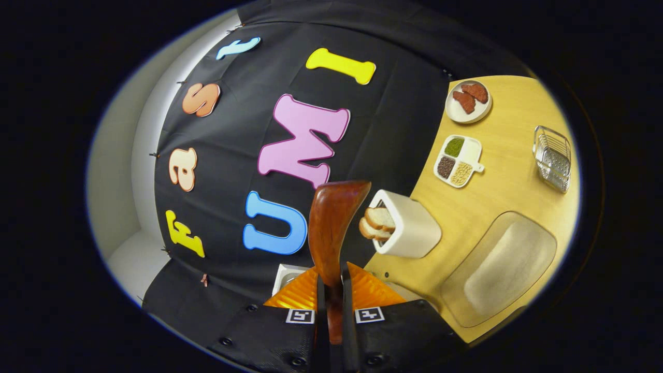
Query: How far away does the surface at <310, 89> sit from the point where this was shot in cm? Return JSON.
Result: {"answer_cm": 56.5}
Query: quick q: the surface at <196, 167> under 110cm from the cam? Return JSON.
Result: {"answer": true}
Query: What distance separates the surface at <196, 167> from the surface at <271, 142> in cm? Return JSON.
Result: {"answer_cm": 45.0}
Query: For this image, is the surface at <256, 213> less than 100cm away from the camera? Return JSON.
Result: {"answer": true}
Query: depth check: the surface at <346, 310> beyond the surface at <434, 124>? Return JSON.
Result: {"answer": false}
